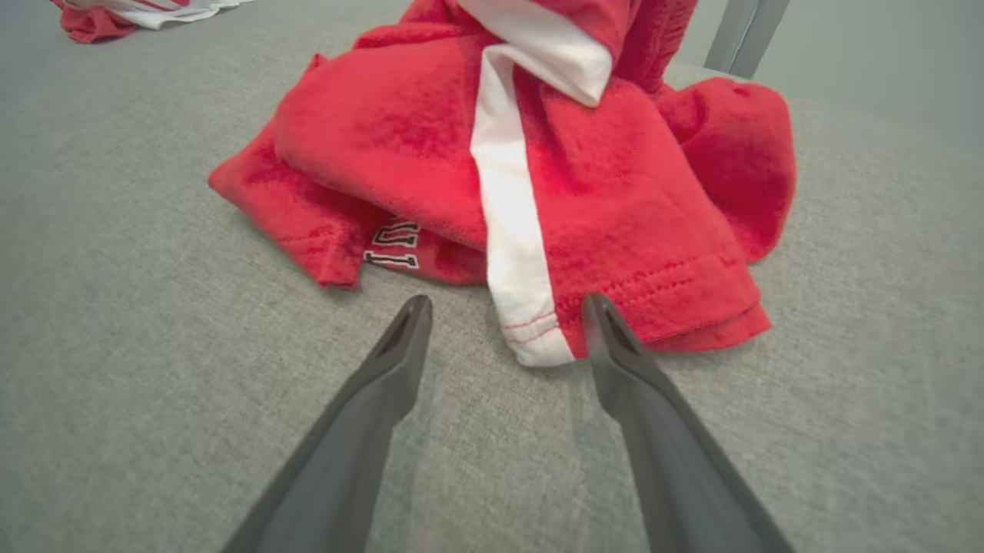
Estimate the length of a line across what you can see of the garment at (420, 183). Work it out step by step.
Physical span ≈ 21.1 cm
Endpoints: (209, 183), (795, 183)
Apparent span = 795 - 209 = 586 px
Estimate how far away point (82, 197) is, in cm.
17.2
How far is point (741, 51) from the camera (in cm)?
53.2
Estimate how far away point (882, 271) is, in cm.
14.8
